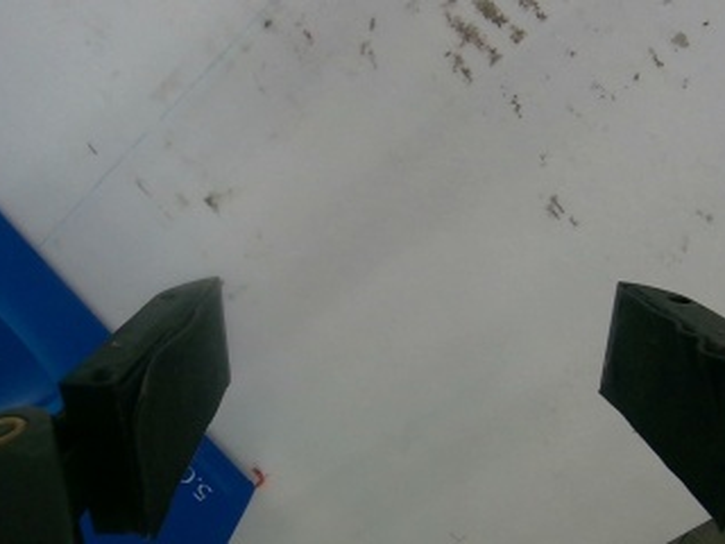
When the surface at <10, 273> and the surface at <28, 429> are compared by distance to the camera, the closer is the surface at <28, 429>.
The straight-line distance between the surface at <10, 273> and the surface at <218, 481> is 12.6 cm.
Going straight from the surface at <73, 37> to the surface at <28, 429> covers 19.9 cm.
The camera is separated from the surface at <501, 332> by 21.3 cm.
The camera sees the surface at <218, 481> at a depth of 22.1 cm.
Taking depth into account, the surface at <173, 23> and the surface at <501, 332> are 18.7 cm apart.
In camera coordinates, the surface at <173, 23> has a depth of 19.7 cm.
